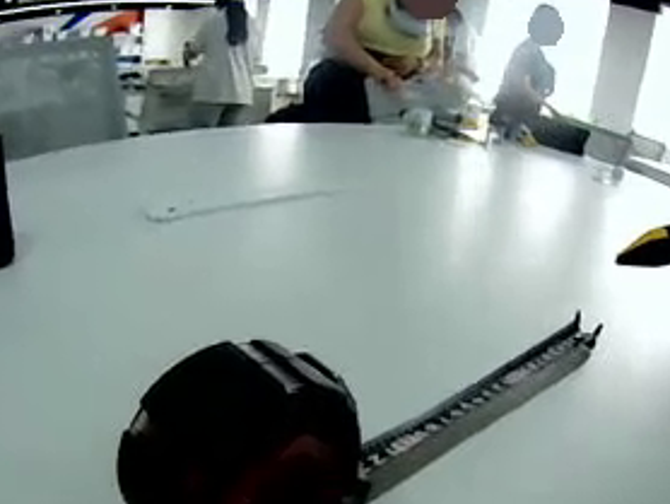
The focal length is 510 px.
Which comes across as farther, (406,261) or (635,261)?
(406,261)

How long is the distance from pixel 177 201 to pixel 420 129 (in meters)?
0.967

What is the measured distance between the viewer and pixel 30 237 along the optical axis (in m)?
0.508

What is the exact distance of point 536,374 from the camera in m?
0.299

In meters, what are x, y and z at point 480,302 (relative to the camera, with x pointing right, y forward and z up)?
(0.126, 0.430, -0.041)

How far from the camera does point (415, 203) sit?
717mm

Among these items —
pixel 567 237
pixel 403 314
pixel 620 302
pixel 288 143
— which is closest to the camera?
pixel 403 314

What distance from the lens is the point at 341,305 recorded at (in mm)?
398

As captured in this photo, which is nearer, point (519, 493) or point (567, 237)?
point (519, 493)

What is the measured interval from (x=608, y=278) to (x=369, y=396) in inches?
16.11

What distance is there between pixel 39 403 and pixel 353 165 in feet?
2.471

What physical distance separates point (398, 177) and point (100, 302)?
613 mm

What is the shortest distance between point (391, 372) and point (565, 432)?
0.116 meters

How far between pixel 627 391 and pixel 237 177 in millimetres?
616

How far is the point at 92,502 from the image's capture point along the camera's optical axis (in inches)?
7.71

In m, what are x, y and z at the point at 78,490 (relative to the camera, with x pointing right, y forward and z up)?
(-0.126, 0.202, -0.104)

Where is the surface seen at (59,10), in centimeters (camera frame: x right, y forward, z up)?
(-357.7, 546.3, 341.9)

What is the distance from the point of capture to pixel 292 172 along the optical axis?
2.726 feet

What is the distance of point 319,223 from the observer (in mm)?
590

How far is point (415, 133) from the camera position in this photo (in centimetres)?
146.4

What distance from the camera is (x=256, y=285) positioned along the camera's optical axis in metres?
0.417

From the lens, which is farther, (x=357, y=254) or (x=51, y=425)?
(x=357, y=254)

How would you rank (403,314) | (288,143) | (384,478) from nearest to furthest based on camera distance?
(384,478) < (403,314) < (288,143)
